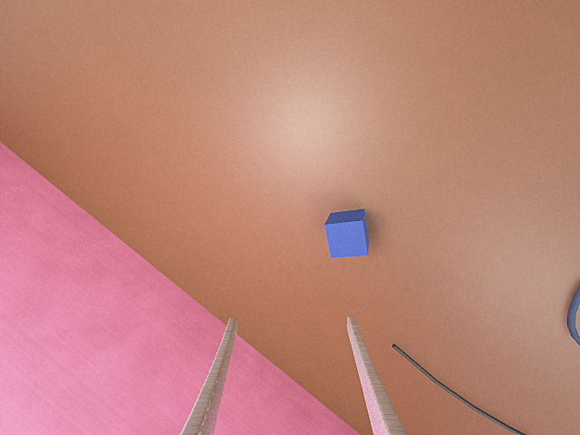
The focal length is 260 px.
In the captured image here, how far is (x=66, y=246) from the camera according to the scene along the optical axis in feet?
1.014

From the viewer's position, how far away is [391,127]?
209 mm

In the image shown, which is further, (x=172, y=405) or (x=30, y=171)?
(x=30, y=171)

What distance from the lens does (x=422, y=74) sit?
19.1cm

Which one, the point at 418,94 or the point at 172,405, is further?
the point at 172,405

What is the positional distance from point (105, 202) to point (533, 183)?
0.446m

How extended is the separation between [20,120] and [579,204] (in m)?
0.591

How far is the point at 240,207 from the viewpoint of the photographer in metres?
0.278

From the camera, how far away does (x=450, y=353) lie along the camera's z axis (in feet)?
0.851

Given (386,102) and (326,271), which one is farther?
(326,271)

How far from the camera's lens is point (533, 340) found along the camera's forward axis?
230 mm

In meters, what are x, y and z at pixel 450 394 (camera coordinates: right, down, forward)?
(0.170, 0.188, 0.275)

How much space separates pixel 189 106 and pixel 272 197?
12.1 cm

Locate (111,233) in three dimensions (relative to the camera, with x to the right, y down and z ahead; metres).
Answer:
(-0.244, 0.022, 0.354)

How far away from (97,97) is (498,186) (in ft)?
1.310

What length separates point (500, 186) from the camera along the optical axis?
19.9 centimetres

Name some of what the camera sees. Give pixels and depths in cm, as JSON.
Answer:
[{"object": "cube", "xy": [347, 234], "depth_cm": 21.7}]

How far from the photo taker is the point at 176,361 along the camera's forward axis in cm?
28.3
